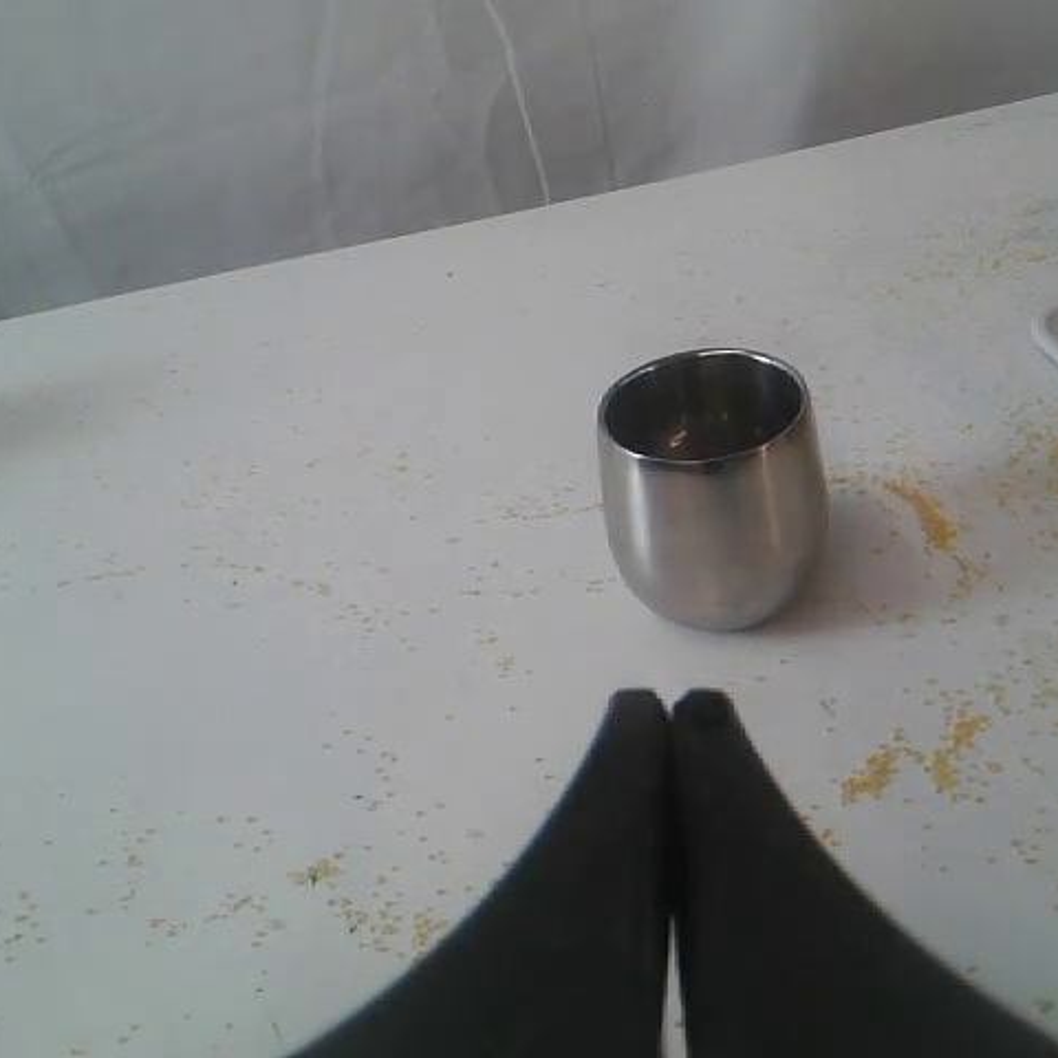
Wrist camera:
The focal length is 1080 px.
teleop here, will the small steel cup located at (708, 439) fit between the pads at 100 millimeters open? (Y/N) Y
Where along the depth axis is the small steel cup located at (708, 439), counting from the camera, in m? 0.367 meters
